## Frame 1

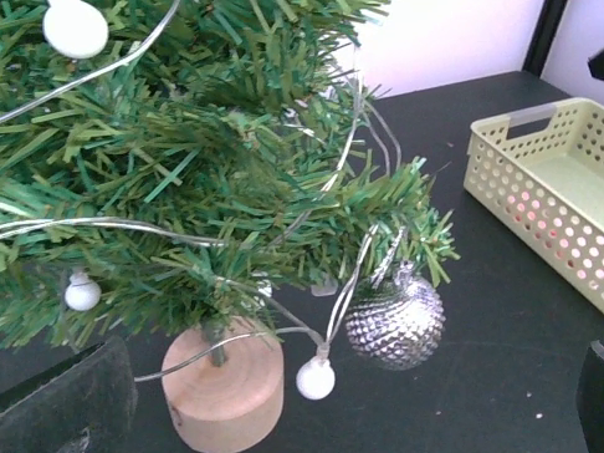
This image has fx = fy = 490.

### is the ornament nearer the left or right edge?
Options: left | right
right

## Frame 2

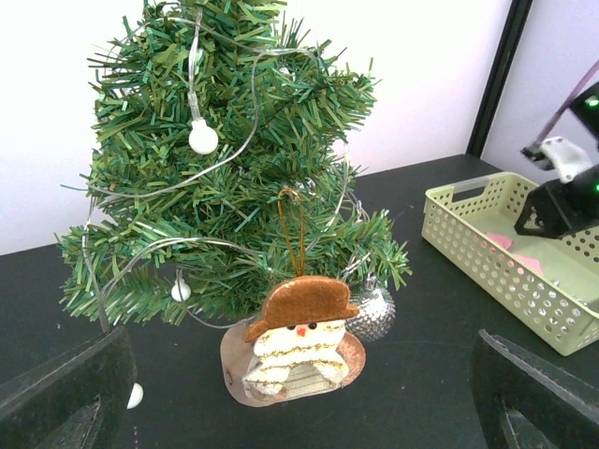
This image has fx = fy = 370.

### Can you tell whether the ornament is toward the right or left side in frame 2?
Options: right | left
left

